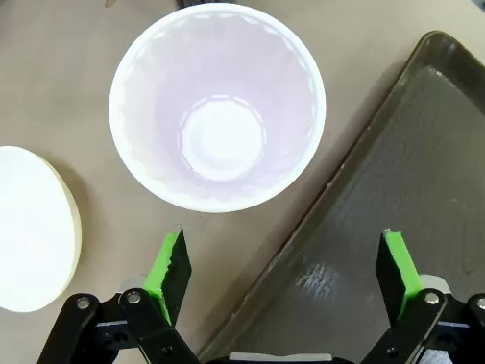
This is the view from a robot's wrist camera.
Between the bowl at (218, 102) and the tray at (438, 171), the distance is 185 millimeters.
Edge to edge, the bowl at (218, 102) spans 98 millimeters.
